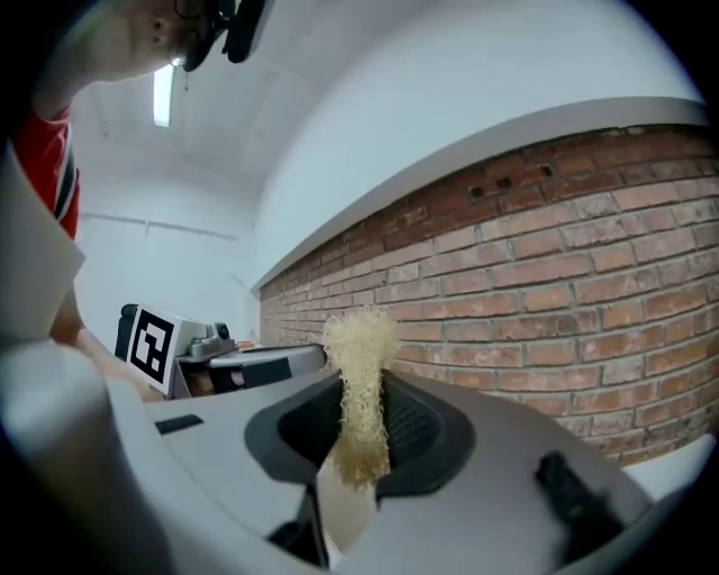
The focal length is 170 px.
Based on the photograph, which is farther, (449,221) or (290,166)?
(290,166)

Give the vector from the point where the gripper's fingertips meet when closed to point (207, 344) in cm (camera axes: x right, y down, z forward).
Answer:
(-14.8, 0.3, 2.4)

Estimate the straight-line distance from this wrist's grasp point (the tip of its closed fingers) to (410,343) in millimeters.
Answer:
431

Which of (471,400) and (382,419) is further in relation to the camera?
(382,419)

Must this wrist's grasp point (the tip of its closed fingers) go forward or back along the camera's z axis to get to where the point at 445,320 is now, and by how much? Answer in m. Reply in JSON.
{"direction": "forward", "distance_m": 0.318}

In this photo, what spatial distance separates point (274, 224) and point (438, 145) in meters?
1.317

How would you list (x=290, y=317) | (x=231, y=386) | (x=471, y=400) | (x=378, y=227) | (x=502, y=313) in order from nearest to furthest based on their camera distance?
(x=471, y=400) → (x=231, y=386) → (x=502, y=313) → (x=378, y=227) → (x=290, y=317)

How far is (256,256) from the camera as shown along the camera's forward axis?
1.686m

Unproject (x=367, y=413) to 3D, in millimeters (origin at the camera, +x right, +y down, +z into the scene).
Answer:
(4, 74, 87)

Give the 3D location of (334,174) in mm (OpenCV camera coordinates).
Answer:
(-119, -489, 645)

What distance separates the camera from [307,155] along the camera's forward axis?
94.4 centimetres

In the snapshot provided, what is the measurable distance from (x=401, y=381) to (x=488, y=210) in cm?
48.2

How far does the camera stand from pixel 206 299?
1633 millimetres

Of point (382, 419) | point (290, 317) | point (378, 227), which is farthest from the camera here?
point (290, 317)

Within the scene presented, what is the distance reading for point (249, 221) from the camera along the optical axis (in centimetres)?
212.2

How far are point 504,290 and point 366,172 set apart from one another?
52.6 cm

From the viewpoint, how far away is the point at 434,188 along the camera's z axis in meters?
0.470

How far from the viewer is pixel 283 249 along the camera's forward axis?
0.993 metres

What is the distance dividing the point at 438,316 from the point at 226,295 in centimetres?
236.4

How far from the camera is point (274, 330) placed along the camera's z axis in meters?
1.470

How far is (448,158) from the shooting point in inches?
13.32

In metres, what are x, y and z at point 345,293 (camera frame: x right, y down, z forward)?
(-0.072, 0.025, 0.743)

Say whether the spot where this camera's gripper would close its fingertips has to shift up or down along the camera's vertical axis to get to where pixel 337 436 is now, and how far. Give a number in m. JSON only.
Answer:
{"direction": "down", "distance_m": 0.038}

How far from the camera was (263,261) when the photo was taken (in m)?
1.407

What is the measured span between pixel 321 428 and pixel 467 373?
0.433 m

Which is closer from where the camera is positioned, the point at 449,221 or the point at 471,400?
the point at 471,400

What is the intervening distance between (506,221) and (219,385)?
0.581 meters
